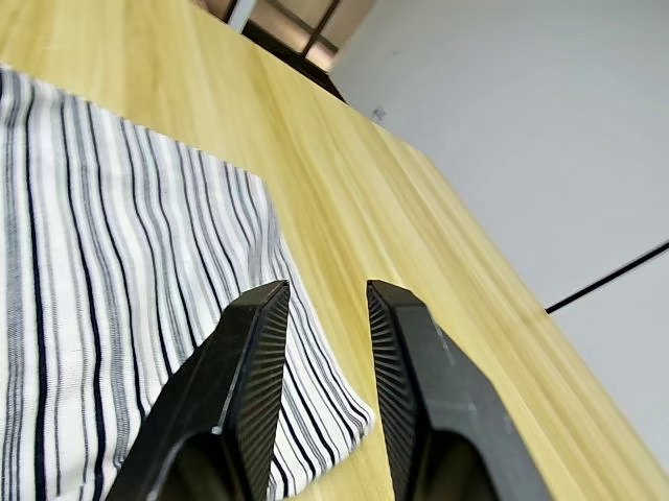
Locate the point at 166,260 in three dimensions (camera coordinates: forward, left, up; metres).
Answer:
(0.199, 0.104, 0.006)

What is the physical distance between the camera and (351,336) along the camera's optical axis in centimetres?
26.3

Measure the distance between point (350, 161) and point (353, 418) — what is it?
413 millimetres

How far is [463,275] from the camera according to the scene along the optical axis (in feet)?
1.70

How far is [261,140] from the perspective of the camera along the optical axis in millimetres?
377

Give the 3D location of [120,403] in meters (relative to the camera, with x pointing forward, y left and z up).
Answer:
(0.141, 0.094, -0.060)

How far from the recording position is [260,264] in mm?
247

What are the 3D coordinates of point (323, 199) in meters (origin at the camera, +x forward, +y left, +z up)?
(0.381, 0.011, 0.084)

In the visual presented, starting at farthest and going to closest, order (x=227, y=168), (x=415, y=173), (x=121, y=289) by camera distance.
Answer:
1. (x=415, y=173)
2. (x=227, y=168)
3. (x=121, y=289)

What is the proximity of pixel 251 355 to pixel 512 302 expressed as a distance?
63.1 cm

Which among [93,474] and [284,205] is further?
[284,205]

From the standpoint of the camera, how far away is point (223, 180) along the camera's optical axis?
276 mm

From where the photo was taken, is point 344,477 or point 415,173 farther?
point 415,173

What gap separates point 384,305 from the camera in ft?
0.25

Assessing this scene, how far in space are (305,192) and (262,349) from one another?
31.7 cm

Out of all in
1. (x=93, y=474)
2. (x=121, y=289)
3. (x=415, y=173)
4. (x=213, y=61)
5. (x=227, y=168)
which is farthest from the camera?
(x=415, y=173)

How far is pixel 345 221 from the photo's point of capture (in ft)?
1.25

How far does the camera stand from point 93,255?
174 millimetres

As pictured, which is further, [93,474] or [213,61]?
[213,61]

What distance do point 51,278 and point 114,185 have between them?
7.9 cm

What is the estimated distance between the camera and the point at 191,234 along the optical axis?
222mm

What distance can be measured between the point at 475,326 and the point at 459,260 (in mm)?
155

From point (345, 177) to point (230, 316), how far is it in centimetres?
41.6
